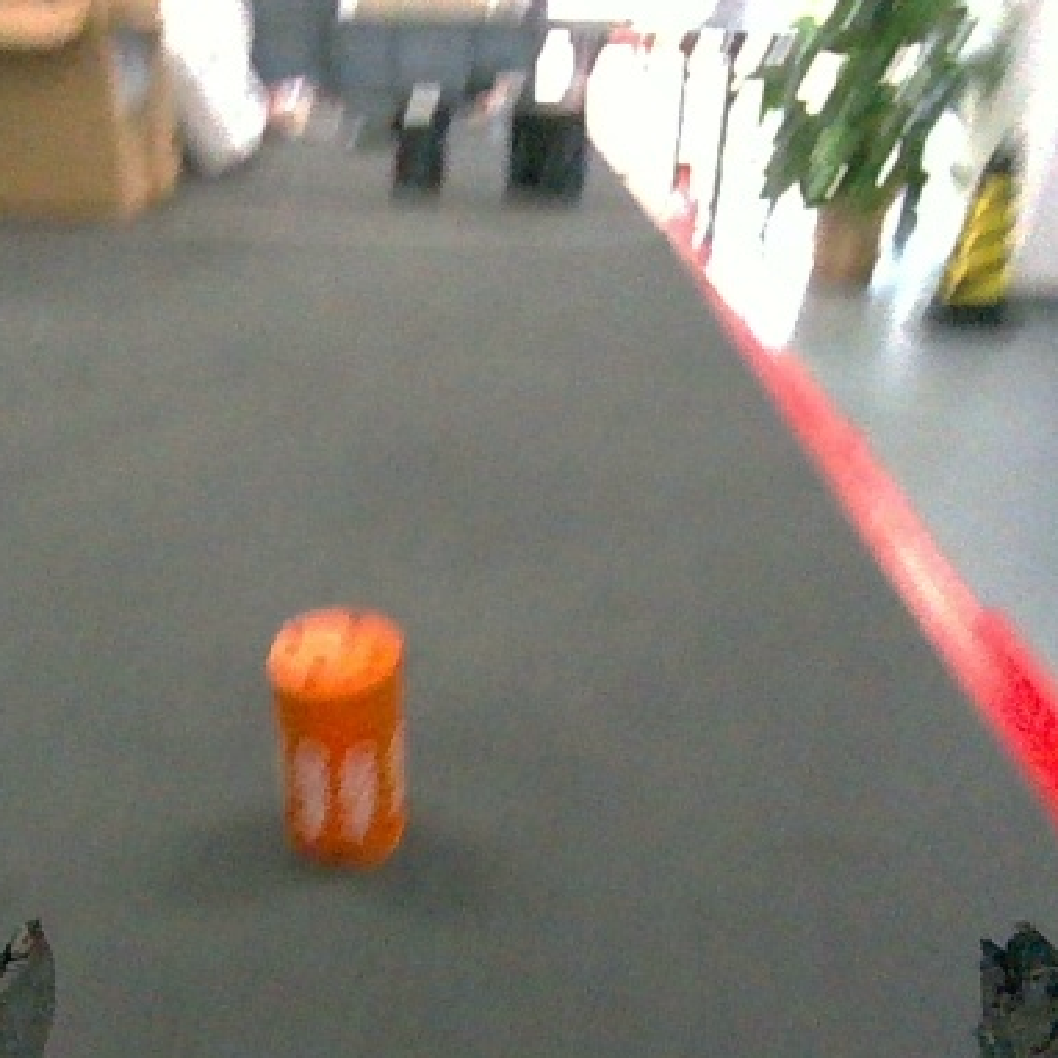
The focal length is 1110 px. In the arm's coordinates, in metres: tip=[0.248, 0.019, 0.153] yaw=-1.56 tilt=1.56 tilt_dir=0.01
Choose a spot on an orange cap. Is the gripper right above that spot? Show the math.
Orange cap: pixel (336, 735)
Spot straight below the gripper: below the picture
Offset right in the picture ≈ -0.038 m
Offset up in the picture ≈ 0.222 m
Picture right, in the arm's axes = (cos(yaw), sin(yaw)) = (cos(-1.56), sin(-1.56)) = (0.011, -1.000)
Picture up, in the arm's axes = (-sin(yaw), cos(yaw)) = (1.000, 0.011)
Move = offset right × picture right + offset up × picture up = -0.038 × (0.011, -1.000) + 0.222 × (1.000, 0.011) = (0.222, 0.040) m
Goal = tip + move = (0.248, 0.019) + (0.222, 0.040) = (0.470, 0.059) m
Distance to move = √(0.222² + 0.040²) = 0.226 m
Lined up (within 0.02 m)? 0.226 ≥ 0.02, so no
